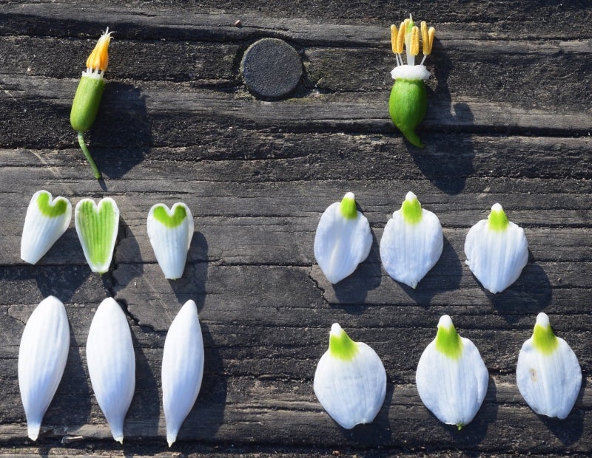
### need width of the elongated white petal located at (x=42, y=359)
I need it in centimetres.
Looks like 0.7 centimetres.

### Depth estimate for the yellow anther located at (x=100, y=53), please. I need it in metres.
0.155 metres.

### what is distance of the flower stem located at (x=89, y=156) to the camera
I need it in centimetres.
The depth is 15.8 centimetres.

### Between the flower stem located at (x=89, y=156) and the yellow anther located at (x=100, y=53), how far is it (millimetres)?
approx 17 millimetres

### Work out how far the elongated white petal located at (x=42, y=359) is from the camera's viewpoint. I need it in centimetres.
Its depth is about 15.5 centimetres.

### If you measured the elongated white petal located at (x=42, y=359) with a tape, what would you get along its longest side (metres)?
I make the elongated white petal located at (x=42, y=359) about 0.023 metres.

